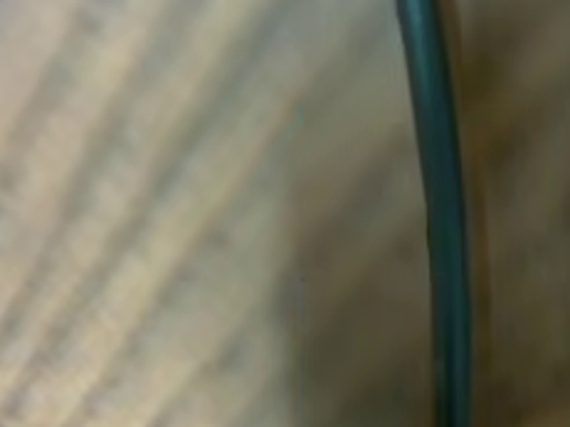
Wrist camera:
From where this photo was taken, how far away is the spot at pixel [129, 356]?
0.114 metres or so.

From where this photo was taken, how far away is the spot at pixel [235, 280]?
0.103 metres or so.

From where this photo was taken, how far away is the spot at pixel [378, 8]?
0.084 metres or so.

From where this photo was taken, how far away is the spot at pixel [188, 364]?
0.110 metres or so.

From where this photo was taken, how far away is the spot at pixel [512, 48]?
0.079 metres or so.

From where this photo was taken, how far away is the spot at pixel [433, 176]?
0.087 metres or so.

